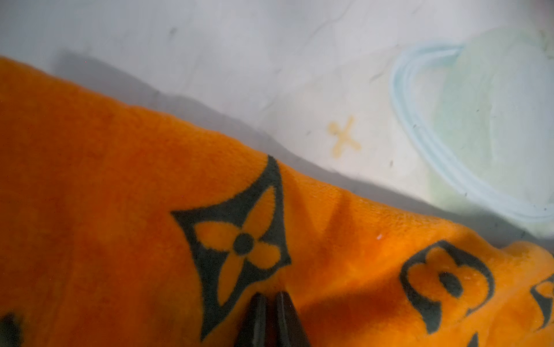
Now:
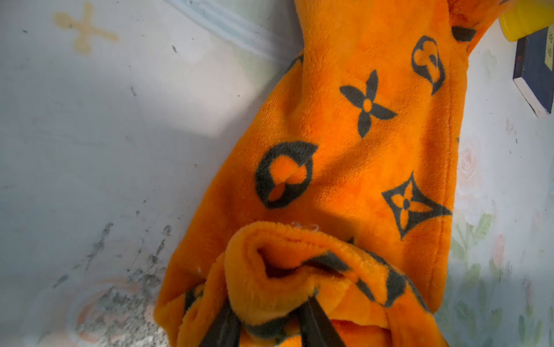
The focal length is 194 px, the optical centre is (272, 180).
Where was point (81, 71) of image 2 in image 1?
[329, 171]
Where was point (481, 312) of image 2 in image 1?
out of view
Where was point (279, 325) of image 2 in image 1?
moved
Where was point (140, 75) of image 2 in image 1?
[362, 182]
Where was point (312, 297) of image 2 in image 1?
moved
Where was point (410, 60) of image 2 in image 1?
out of view
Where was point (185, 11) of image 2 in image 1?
[408, 133]
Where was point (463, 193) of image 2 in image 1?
out of view
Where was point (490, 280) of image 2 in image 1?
out of view
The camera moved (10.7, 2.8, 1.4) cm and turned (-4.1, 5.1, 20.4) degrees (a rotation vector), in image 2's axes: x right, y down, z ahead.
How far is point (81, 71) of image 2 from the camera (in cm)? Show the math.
Same point in image 1: (329, 171)
Lens distortion: small, but non-square pixels can throw off triangulation
Estimated depth ≈ 9.2 cm
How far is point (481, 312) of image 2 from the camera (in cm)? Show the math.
Same point in image 1: out of view, so can't triangulate
Estimated depth ≈ 26.5 cm
